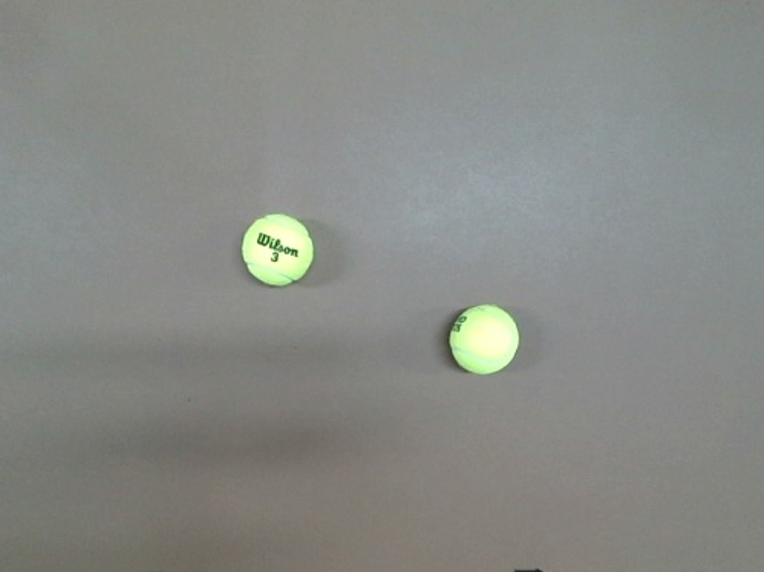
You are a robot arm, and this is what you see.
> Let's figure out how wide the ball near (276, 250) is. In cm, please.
6.6 cm
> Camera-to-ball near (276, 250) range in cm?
55.3 cm
